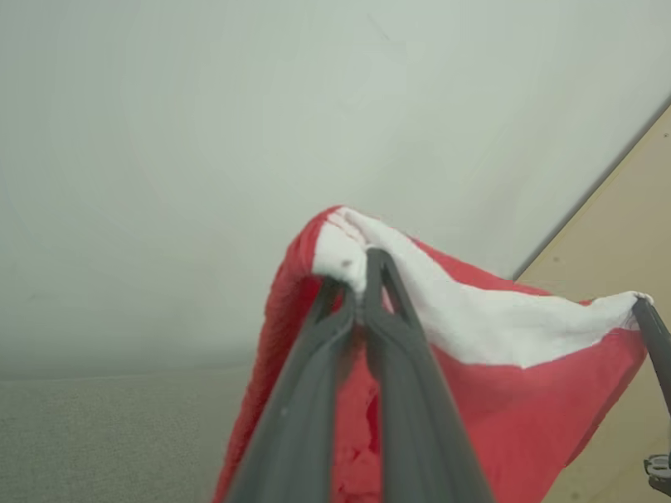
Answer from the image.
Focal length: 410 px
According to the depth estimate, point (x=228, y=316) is 69.5 cm from the camera.
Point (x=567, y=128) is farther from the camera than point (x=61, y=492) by 43.4 cm.
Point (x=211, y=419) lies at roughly 49.2 cm from the camera.
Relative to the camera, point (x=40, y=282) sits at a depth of 48.2 cm.
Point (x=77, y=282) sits 51.0 cm from the camera.
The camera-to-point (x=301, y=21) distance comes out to 48.1 cm.
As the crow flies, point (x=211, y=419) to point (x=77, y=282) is 23.8 cm.
